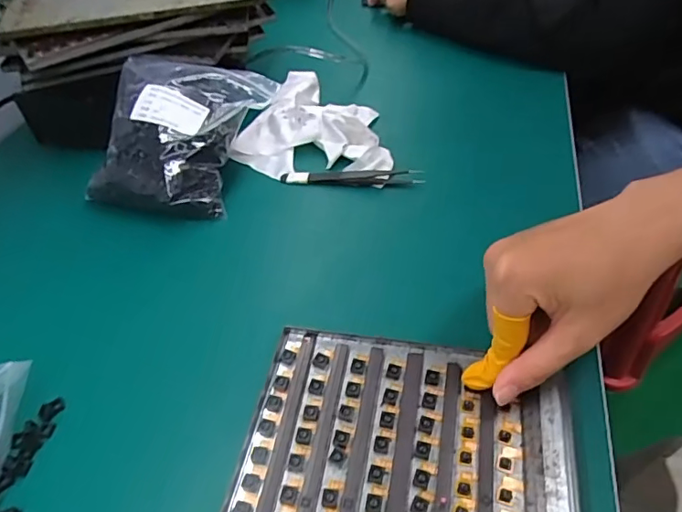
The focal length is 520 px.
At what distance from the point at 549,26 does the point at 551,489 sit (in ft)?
1.585

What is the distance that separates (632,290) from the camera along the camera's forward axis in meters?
0.270

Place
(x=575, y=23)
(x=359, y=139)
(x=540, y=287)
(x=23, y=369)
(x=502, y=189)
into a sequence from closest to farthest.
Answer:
(x=540, y=287) < (x=23, y=369) < (x=359, y=139) < (x=575, y=23) < (x=502, y=189)

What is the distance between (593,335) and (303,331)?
17.7 centimetres

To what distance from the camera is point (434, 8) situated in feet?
1.948

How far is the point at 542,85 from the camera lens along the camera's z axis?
1.889 feet

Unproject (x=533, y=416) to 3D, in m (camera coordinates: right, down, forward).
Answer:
(0.110, 0.092, 0.295)

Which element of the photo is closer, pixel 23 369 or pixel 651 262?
pixel 651 262

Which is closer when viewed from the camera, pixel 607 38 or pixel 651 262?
pixel 651 262

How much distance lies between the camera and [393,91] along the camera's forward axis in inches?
23.69

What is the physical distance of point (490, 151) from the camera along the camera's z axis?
625 mm

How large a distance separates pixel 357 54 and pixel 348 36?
51mm

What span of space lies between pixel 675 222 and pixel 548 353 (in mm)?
96

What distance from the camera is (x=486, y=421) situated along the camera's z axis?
0.979 feet

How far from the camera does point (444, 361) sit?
1.075ft

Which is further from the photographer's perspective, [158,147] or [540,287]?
[158,147]

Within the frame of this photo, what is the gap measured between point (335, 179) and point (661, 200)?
0.836 ft

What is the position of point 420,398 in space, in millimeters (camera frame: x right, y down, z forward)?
(49, 86, 313)

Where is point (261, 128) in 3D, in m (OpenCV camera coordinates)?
(-0.082, -0.130, 0.526)

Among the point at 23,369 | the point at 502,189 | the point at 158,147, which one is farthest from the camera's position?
the point at 502,189

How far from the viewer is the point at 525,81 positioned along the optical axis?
577 mm

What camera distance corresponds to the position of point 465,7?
0.577 m

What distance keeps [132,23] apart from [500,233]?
48.0 cm
